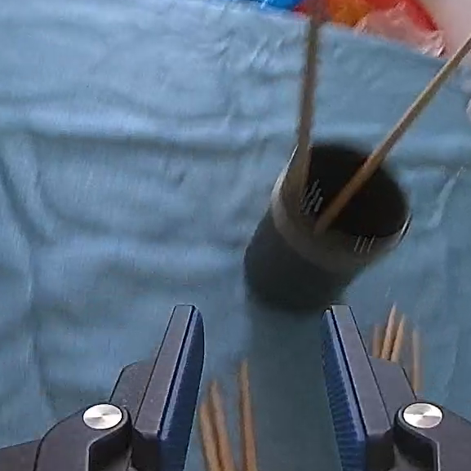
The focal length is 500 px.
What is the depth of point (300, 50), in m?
0.539
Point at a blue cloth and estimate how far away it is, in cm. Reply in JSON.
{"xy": [88, 149], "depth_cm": 37.2}
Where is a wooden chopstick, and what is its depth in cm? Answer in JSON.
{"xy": [374, 160], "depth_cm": 31.4}
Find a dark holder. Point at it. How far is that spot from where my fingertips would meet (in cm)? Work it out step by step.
Where the fingertips would meet: pixel (263, 321), depth ≈ 13.1 cm
Dark holder: pixel (297, 267), depth ≈ 30.4 cm
Ahead = object depth - fingertip depth = 30.4 - 13.1 = 17.3 cm
Right of the fingertips ≈ 2.1 cm
Down from the fingertips ≈ 1.2 cm
Straight-line distance = √(ahead² + right² + down²) = √(17.3² + 2.1² + 1.2²) = 17.5 cm
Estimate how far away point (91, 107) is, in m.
0.397
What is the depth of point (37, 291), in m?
0.296
